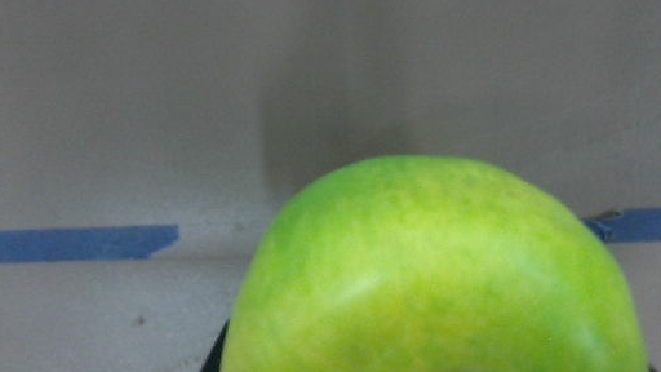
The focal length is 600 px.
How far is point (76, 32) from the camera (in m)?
0.159
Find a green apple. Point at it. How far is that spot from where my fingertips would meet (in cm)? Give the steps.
Where the fingertips would meet: pixel (413, 339), depth: about 16.0 cm
Green apple: pixel (421, 292), depth: about 10.5 cm
Ahead = object depth - fingertip depth = 10.5 - 16.0 = -5.5 cm
Right of the fingertips: about -0.2 cm
Down from the fingertips: about -2.9 cm
Distance = sqrt(ahead^2 + right^2 + down^2) = sqrt((-5.5)^2 + (-0.2)^2 + (-2.9)^2) = 6.2 cm
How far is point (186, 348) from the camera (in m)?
0.175
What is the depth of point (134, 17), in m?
0.158
